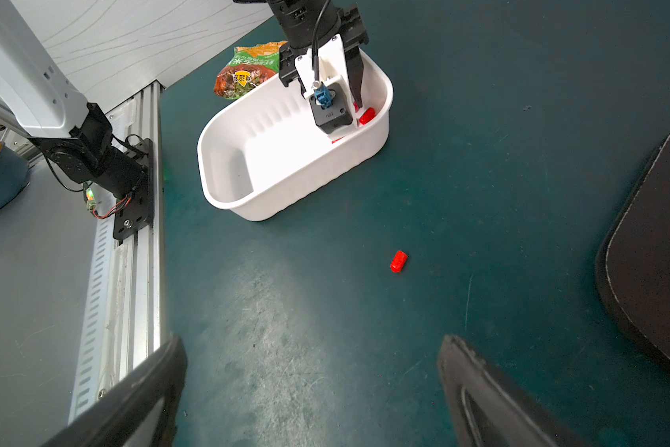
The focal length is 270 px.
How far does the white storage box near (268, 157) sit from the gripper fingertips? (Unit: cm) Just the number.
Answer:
34.2
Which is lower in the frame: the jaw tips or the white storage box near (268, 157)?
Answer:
the jaw tips
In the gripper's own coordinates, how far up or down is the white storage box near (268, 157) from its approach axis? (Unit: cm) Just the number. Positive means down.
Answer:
3.6
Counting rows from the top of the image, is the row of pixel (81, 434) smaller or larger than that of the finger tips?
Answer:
larger
